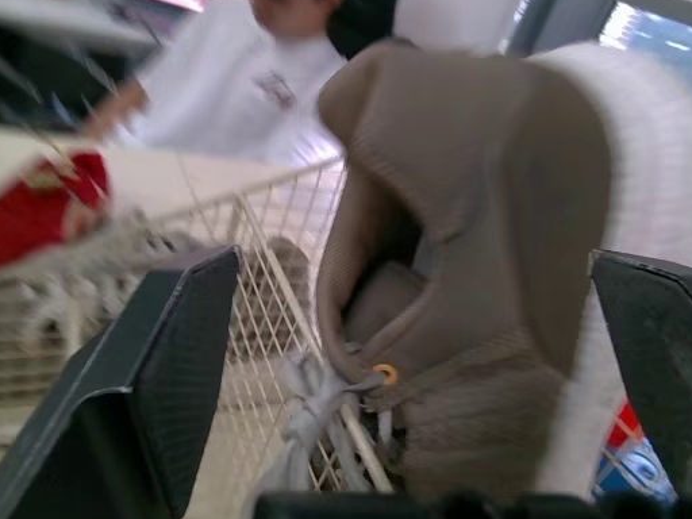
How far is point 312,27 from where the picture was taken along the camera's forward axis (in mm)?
897

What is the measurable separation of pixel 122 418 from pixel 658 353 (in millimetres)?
77

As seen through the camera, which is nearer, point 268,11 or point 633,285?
point 633,285

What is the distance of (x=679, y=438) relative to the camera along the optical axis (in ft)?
0.246

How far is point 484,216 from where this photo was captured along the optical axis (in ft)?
0.406

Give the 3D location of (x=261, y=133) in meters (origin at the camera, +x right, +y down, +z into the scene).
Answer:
(-0.143, -0.213, 0.890)

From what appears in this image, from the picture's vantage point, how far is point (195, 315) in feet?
0.260

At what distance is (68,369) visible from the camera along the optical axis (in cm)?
6.5

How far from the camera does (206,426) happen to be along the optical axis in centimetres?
8.5

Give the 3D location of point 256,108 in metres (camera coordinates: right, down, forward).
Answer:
(-0.151, -0.253, 0.886)

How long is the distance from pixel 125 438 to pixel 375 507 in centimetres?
3.3

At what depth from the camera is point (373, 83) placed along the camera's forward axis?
0.138 m

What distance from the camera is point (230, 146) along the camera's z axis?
0.891 m

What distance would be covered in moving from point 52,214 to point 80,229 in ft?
0.080

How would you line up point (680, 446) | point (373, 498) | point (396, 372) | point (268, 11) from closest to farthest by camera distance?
point (373, 498) < point (680, 446) < point (396, 372) < point (268, 11)

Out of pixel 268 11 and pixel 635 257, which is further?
pixel 268 11

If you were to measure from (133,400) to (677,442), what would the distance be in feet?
0.245

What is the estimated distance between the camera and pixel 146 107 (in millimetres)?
921

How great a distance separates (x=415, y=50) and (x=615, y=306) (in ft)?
0.283

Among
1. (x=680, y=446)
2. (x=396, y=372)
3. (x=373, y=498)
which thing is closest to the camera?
(x=373, y=498)

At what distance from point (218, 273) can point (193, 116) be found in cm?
86.5

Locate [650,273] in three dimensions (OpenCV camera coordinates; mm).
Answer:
(49, 2, 84)
